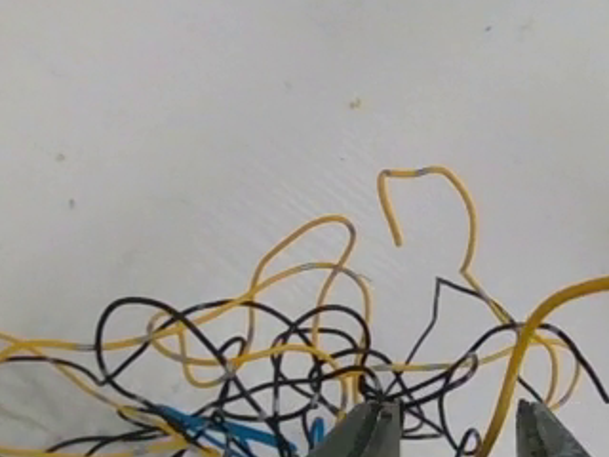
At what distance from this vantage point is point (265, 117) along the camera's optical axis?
319mm

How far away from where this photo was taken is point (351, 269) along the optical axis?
30.4cm

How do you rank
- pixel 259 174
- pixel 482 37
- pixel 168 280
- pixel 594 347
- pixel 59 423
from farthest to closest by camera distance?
pixel 482 37
pixel 594 347
pixel 259 174
pixel 168 280
pixel 59 423

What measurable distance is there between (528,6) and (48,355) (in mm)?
277

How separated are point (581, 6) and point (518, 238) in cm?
15.3

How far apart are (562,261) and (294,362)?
134 mm

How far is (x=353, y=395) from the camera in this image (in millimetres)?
284

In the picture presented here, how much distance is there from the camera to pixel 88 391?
25.4 centimetres

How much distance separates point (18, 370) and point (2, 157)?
0.068m

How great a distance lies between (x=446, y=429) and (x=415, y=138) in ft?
0.397

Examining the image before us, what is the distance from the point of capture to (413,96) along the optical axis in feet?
1.154

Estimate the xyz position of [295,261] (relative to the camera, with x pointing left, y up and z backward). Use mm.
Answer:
(2, -12, -298)

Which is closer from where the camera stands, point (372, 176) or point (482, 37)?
point (372, 176)

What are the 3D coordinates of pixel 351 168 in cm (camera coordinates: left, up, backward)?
(-1.9, 2.3, -32.4)

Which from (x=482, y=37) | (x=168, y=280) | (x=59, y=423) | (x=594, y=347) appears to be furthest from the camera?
(x=482, y=37)

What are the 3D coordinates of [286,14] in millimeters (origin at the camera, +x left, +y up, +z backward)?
(5, 84, -344)

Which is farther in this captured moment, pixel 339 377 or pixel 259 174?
pixel 259 174

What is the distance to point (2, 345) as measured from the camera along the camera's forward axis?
0.829 feet

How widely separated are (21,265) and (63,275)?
0.038 ft

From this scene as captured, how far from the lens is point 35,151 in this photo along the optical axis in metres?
0.282

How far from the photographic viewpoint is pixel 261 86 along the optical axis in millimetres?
325

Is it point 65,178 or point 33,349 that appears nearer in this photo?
point 33,349

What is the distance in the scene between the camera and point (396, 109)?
1.133 feet
